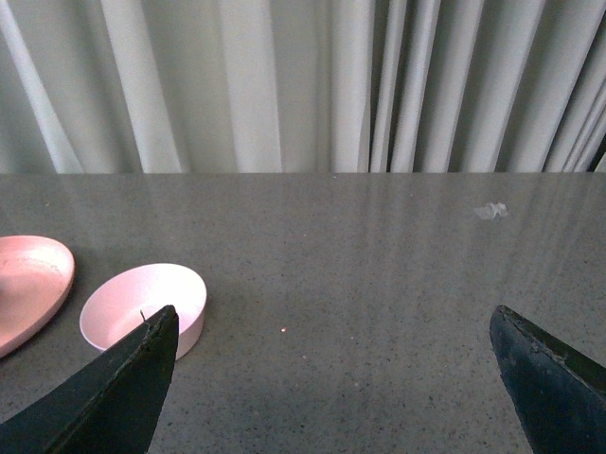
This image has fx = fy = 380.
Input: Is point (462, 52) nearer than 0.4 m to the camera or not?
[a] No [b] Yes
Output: [a]
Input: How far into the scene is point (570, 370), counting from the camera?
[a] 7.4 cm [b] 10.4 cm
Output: [a]
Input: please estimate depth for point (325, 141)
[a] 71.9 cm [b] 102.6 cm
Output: [a]
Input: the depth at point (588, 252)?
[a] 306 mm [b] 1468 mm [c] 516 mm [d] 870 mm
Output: [c]
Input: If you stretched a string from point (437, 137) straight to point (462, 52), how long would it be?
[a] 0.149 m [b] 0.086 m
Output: [a]
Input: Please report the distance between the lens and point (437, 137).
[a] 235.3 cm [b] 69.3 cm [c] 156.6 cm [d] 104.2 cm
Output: [b]
